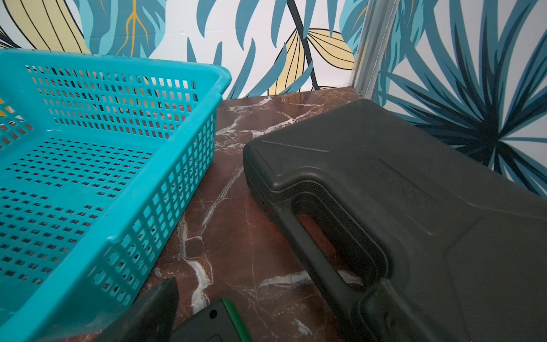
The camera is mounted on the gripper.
Which one's nearer, the surface at x=277, y=241 or the black plastic carry case at pixel x=427, y=213?
Answer: The black plastic carry case at pixel x=427, y=213
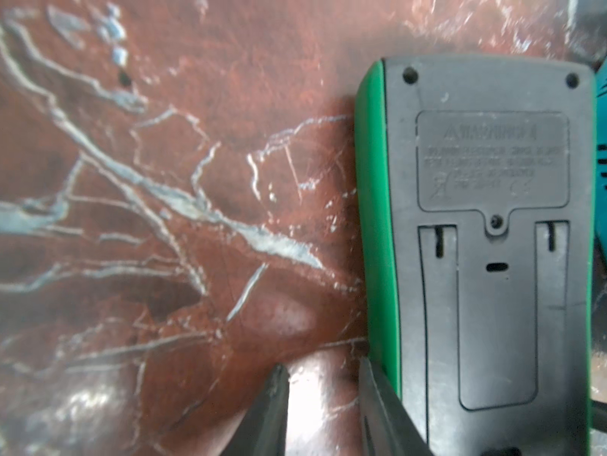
Which one's nearer, the multimeter at pixel x=484, y=237 or the surface at x=415, y=431?
Answer: The surface at x=415, y=431
